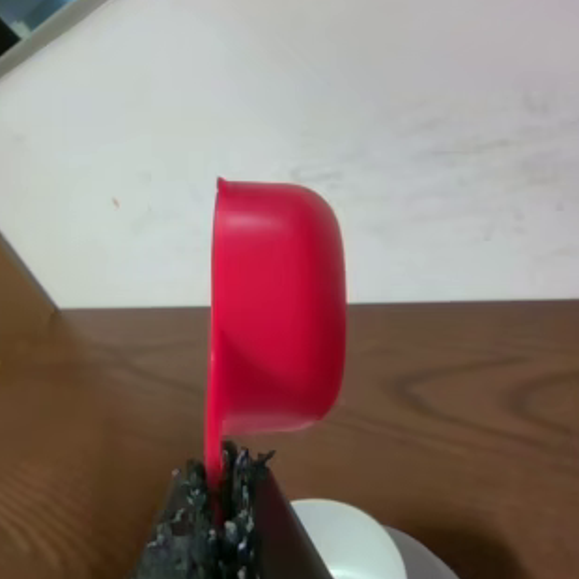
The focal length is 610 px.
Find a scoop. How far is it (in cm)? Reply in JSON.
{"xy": [275, 365], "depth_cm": 9.6}
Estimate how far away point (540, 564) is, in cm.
32.2
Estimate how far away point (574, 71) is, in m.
0.36
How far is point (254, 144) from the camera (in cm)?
55.3
